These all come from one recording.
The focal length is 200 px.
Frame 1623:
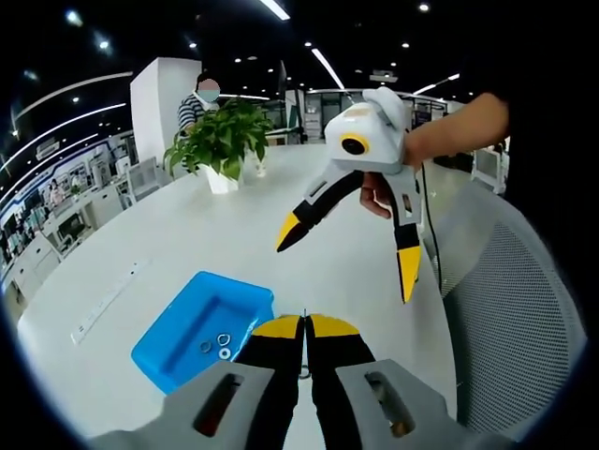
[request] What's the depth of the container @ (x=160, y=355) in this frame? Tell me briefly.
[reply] Roughly 15.6 cm from the viewpoint.
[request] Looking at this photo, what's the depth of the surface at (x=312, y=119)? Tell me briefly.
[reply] Estimated at 568.6 cm.
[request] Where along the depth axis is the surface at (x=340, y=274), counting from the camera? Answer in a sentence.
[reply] It's about 30.6 cm away.
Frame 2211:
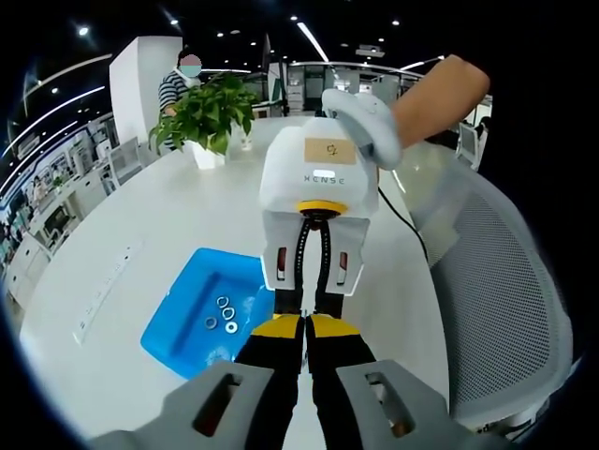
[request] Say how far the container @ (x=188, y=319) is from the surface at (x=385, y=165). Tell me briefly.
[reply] About 28.1 cm.
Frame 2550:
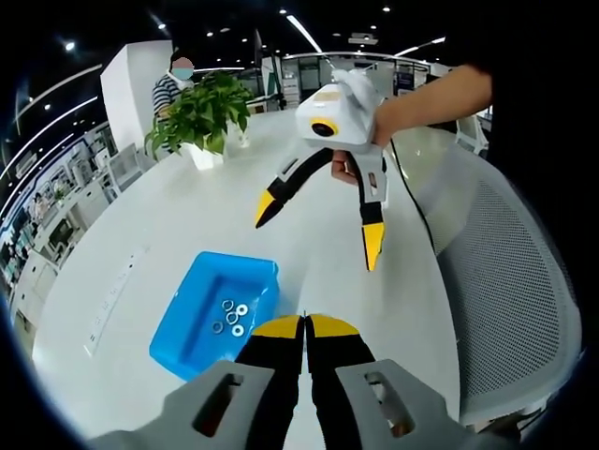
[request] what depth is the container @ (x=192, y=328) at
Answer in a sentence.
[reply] Its depth is about 20.9 cm.
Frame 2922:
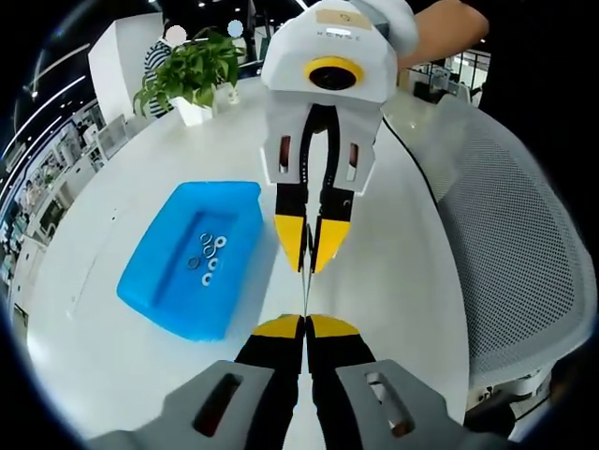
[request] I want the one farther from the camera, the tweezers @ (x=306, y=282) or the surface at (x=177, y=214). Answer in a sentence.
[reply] The surface at (x=177, y=214) is further.
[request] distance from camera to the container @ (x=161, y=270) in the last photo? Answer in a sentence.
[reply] The camera is 18.8 cm from the container @ (x=161, y=270) in the last photo.
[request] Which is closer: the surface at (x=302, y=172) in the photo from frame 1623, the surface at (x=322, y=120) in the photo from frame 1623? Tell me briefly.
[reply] the surface at (x=302, y=172) in the photo from frame 1623
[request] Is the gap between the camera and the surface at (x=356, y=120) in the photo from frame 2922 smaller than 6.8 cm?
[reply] No.
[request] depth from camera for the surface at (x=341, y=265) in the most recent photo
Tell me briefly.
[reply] Around 19.6 cm.
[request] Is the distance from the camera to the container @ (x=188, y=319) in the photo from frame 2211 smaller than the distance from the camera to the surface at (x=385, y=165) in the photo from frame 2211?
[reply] No.
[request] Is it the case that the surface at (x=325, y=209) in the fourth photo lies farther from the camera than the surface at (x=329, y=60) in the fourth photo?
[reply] Yes.
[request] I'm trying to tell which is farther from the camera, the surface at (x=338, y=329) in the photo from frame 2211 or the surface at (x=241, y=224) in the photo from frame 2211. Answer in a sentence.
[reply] The surface at (x=241, y=224) in the photo from frame 2211 is the farther one.
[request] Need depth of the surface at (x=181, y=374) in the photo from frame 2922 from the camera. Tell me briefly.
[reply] Somewhere near 12.1 cm.
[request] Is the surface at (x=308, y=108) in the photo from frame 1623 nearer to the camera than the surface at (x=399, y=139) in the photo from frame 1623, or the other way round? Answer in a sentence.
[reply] The nearer one is the surface at (x=399, y=139) in the photo from frame 1623.
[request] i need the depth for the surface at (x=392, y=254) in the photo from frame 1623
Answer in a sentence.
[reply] I'd say 33.4 cm.
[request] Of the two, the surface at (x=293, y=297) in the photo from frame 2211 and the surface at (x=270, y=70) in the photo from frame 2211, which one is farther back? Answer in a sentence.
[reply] The farther one is the surface at (x=270, y=70) in the photo from frame 2211.
